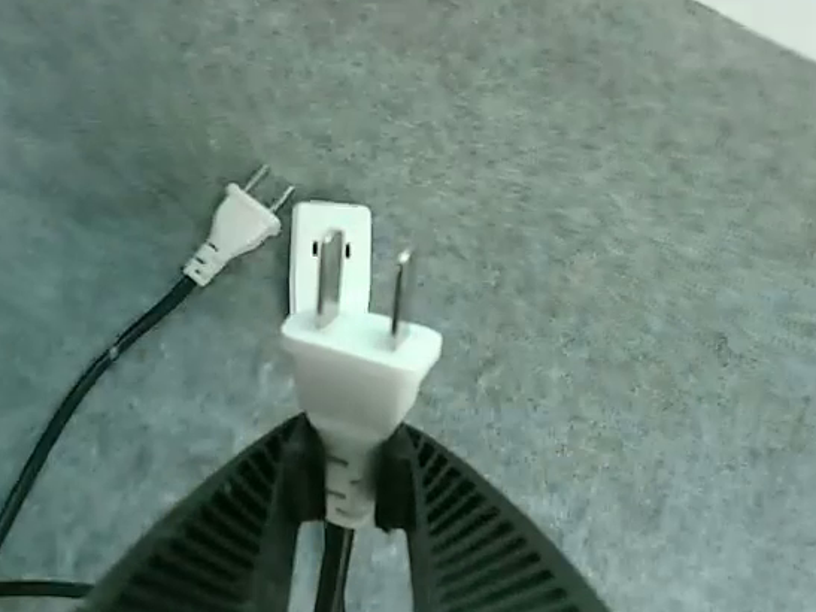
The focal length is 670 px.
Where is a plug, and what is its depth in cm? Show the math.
Pixel: (243, 223)
Edge pixels: (213, 215), (263, 241)
Span in the image = sqrt((263 - 213)**2 + (241 - 215)**2) = 56 px
True span ~ 2.1 cm
Distance from the camera = focal length * true span / span in the image = 670 * 2.1 / 56 = 25.1 cm
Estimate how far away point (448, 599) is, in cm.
8.5
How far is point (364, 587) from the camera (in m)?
0.236
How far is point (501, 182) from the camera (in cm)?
28.9
